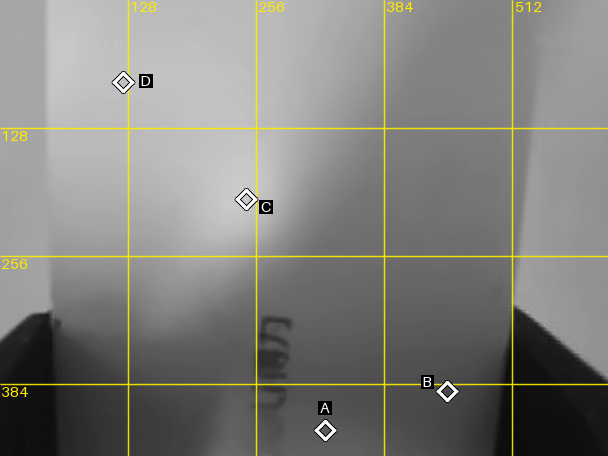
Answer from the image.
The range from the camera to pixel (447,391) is 0.111 m.
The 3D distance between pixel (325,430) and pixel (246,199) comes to 0.034 m.
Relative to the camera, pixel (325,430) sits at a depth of 0.112 m.
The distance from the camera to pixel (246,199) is 0.104 m.
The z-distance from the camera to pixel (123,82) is 0.102 m.
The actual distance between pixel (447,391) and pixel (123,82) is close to 0.060 m.
